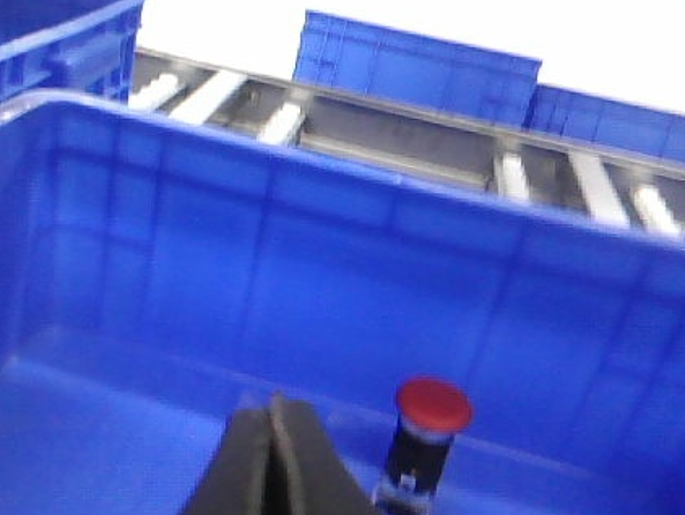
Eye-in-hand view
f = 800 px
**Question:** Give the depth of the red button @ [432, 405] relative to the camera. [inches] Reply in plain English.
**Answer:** The camera sees the red button @ [432, 405] at a depth of 15.8 in.

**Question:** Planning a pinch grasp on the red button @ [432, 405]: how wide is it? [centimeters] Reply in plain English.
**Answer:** From the image, the width of the red button @ [432, 405] is estimated at 3.7 cm.

